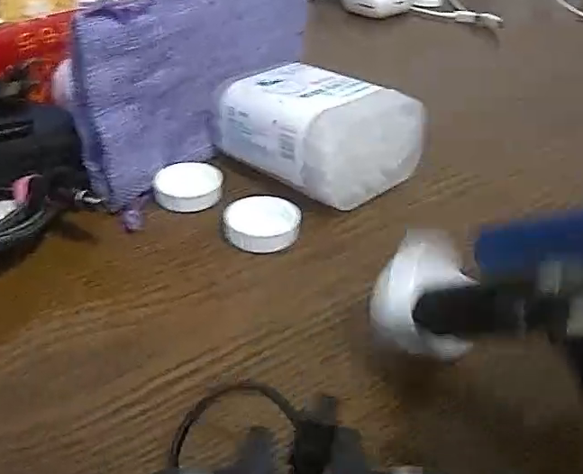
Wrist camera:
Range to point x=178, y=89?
Close to 294 millimeters.
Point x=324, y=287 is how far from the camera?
It's 257 millimeters away.
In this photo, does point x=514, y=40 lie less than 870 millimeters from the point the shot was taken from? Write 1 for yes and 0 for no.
1
